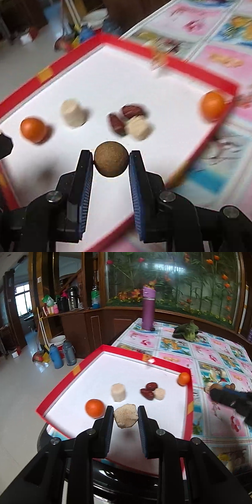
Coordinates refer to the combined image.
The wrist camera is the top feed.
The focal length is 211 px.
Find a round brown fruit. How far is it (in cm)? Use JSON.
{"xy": [110, 158], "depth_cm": 11.1}
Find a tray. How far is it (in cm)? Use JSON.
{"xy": [215, 79], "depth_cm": 21.4}
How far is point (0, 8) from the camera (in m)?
3.71
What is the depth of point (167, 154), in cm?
19.2
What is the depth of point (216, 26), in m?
0.34
